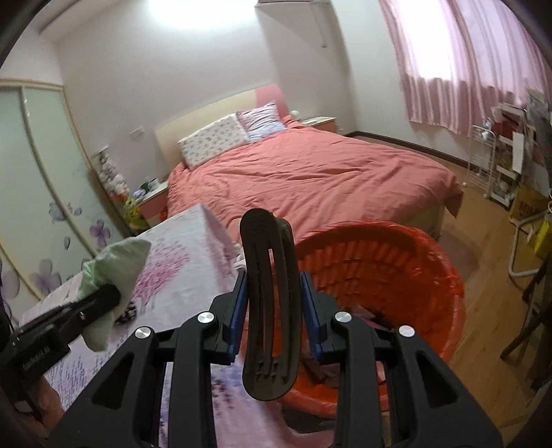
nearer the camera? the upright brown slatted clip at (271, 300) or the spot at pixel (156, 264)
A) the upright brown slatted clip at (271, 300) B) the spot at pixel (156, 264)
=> A
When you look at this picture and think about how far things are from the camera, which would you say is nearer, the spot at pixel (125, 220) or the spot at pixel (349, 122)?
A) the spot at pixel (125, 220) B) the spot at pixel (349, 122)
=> A
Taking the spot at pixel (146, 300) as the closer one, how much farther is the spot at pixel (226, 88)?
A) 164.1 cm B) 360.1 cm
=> A
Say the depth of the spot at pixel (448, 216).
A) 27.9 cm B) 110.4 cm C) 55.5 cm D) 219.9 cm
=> B
